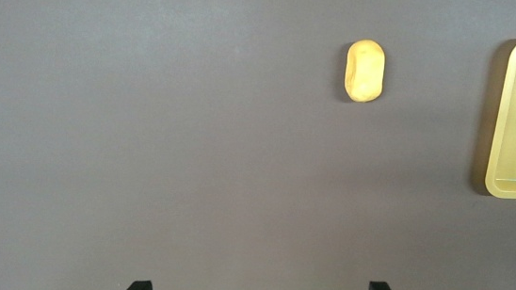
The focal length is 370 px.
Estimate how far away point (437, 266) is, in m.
0.671
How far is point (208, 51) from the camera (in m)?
0.585
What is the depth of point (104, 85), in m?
0.604
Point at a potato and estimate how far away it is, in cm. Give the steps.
Position in the image: (364, 70)
Edge pixels: (361, 101), (368, 39)
Apparent span = sqrt((368 - 361)^2 + (101 - 39)^2) = 62 px
True span ≈ 9.1 cm
Distance = focal length * true span / apparent span = 370 * 9.1 / 62 = 54.3 cm
